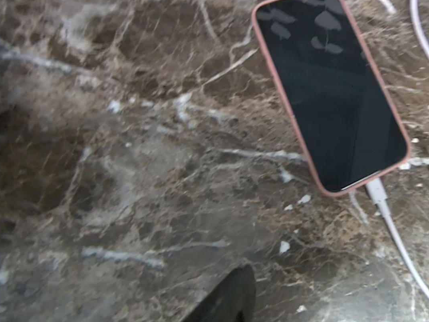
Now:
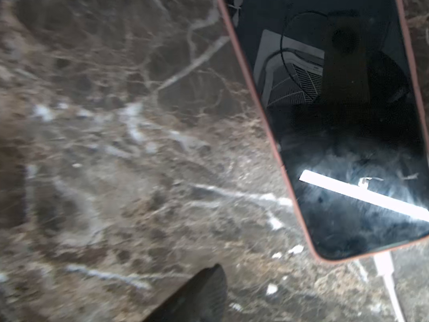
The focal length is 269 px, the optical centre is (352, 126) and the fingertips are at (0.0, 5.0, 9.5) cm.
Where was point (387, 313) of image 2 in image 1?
[392, 258]
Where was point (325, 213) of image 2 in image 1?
[327, 151]
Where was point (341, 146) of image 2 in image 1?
[332, 98]
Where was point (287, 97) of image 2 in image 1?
[294, 71]
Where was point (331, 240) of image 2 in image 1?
[333, 172]
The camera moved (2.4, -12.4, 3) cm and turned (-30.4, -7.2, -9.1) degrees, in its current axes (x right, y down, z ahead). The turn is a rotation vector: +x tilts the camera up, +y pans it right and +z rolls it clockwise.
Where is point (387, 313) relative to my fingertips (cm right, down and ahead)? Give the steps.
Same point in image 1: (392, 258)
Lens distortion: small
Without the rotation = (392, 258) rotated by (30.4, 7.2, 9.1) degrees = (413, 114)
Shift in y = 114 − 313 = -199 px
Pixels from centre = 114 − 126 = -12 px
Depth = (focal length × move down − pixels from centre × move ahead) / shift = (269 × (-12.4) − (-12) × 3) / (-199) = (-3335.6 − (-36)) / (-199) = -3299.6 / (-199) = 16.6 cm
Right of the camera ≈ 2.2 cm
Down from the camera ≈ 10.8 cm
Offset = (right, down, depth) − fingertips = (2.2, 10.8, 16.6) − (0.0, 5.0, 9.5) = (2.2, 5.8, 7.1) cm
Between the fingers? no
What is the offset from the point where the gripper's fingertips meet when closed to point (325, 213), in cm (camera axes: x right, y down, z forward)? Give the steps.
Same point in image 1: (327, 151)
Lens distortion: small
Without the rotation = (327, 151) rotated by (30.4, 7.2, 9.1) degrees = (369, -1)
Shift in y = -1 − 213 = -214 px
Pixels from centre = -1 − 126 = -127 px
Depth = (focal length × move down − pixels from centre × move ahead) / shift = (269 × (-12.4) − (-127) × 3) / (-214) = (-3335.6 − (-381)) / (-214) = -2954.6 / (-214) = 13.8 cm
Right of the camera ≈ -1.4 cm
Down from the camera ≈ 4.2 cm
Offset = (right, down, depth) − fingertips = (-1.4, 4.2, 13.8) − (0.0, 5.0, 9.5) = (-1.4, -0.8, 4.3) cm
Between the fingers? no
